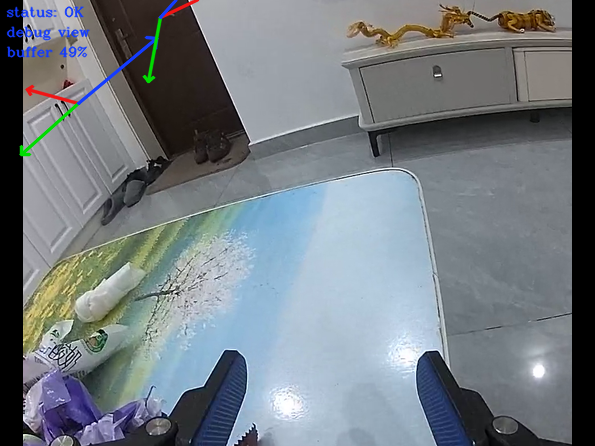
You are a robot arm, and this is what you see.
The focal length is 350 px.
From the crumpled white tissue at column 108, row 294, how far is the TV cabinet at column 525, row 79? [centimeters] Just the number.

137.9

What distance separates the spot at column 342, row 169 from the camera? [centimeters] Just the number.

133.6

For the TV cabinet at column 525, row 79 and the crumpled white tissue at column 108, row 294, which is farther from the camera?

TV cabinet

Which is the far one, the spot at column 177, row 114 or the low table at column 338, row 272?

spot at column 177, row 114

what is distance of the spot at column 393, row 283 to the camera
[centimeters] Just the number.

19.0

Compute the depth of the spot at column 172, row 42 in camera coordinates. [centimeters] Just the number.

187.3

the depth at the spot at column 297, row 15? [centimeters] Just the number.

128.9

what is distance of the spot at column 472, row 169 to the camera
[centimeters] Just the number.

105.5

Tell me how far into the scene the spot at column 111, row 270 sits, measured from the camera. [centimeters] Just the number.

35.1

